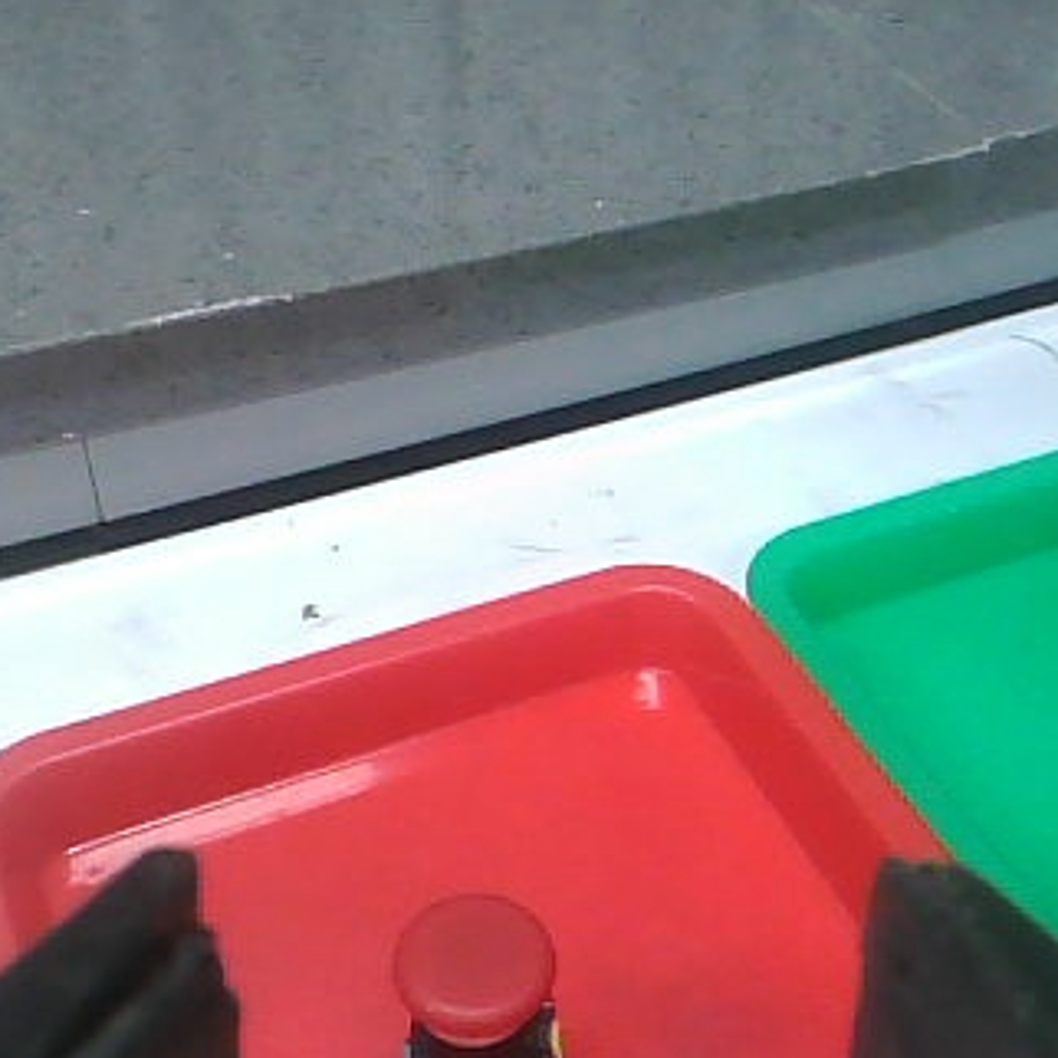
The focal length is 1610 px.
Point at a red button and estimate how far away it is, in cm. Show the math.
Position in the image: (478, 951)
Edges: (395, 970), (553, 970)
Size in the image = 553 - 395 = 158 px
Real size ≈ 3.7 cm
Depth = focal length · real size / size in the image = 1610 · 3.7 / 158 = 37.7 cm
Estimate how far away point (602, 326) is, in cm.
63.6
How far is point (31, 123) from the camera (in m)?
0.642
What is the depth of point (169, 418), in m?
0.572
